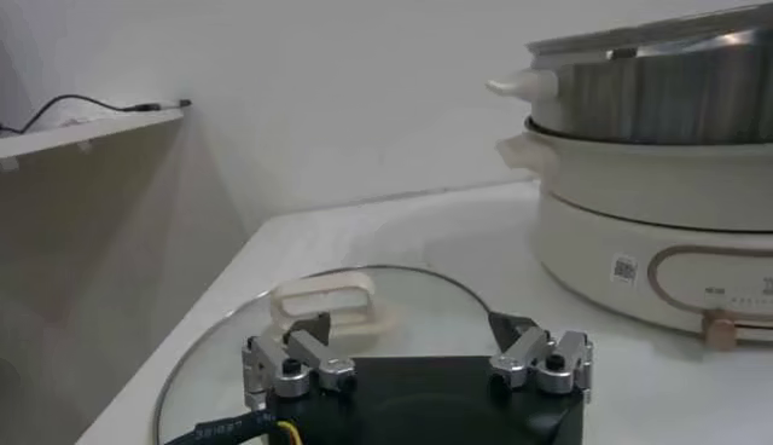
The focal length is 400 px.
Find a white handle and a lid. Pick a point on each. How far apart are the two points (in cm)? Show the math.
White handle: pixel (529, 85), depth: about 31.3 cm
Lid: pixel (733, 25), depth: about 20.9 cm
Difference in the image plane: about 7.2 cm
Depth difference = 31.3 - 20.9 = 10.4 cm
Total distance = sqrt(difference in the image plane^2 + depth difference^2) = sqrt(7.2^2 + 10.4^2) = 12.6 cm
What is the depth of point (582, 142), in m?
0.29
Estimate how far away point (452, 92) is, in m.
0.64
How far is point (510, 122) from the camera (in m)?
0.65
